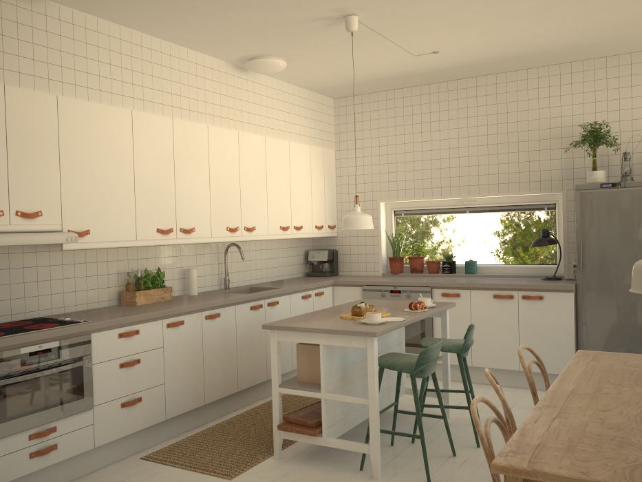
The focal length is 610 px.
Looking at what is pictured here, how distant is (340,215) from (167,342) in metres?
3.06

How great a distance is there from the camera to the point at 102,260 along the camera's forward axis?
4.44 m

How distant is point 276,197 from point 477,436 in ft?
9.37

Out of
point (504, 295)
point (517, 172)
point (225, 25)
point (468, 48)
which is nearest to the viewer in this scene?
point (225, 25)

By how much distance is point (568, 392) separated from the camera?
8.18ft

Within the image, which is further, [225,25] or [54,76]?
[225,25]

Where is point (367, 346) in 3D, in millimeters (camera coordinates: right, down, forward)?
(268, 603, 3506)

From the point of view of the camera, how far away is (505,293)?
17.6 ft

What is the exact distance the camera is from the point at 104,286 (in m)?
4.45

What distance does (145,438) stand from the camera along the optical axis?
410cm

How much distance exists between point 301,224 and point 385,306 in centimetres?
189

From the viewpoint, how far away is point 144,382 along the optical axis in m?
4.02

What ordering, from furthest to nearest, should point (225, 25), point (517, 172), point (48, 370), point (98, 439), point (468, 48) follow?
point (517, 172)
point (468, 48)
point (225, 25)
point (98, 439)
point (48, 370)

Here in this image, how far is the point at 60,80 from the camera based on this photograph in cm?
377

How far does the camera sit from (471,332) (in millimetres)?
4062

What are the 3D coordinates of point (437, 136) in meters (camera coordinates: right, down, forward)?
(1.19, -1.06, 6.22)

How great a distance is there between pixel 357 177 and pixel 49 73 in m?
3.64

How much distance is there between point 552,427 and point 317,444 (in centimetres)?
192

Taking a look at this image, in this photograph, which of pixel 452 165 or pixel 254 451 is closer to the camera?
pixel 254 451

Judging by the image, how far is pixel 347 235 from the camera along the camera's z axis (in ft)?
22.2

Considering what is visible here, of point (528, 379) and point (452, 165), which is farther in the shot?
point (452, 165)

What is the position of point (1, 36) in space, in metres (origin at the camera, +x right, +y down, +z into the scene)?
(-1.82, -1.16, 3.44)

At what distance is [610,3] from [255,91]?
2.91m
